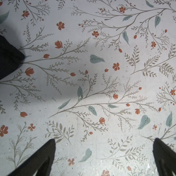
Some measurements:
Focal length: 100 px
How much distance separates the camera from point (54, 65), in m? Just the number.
0.211
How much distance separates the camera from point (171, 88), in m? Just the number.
0.199
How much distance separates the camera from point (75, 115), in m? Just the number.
0.198
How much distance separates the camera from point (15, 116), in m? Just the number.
0.201
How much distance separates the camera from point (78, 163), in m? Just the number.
0.188
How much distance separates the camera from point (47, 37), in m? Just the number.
0.218
